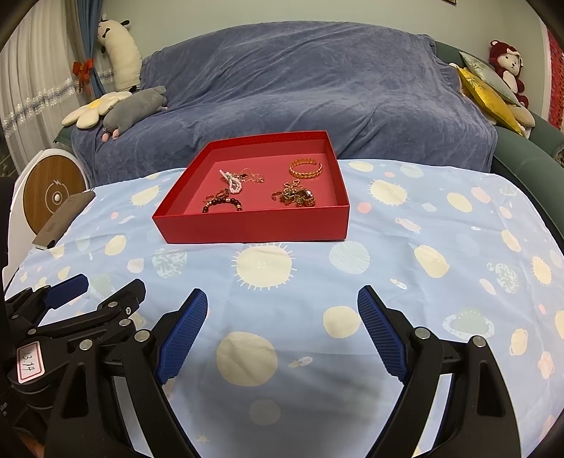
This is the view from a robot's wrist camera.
Given the surface at 160,101 and the surface at 292,352, return the one farther from the camera.

the surface at 160,101

Is the surface at 426,94 or is the patterned cloth at 443,246 the farther one from the camera?

the surface at 426,94

Determine whether the surface at 314,230 is located at a distance greater than 200 mm from the camera.

yes

How big is the depth gap between the surface at 100,256 and the surface at 254,390?

123 mm

Guess how far the surface at 303,217 is from the lens.

233 mm

What distance separates the surface at 303,217 from the patterned cloth at 443,246?

186 mm

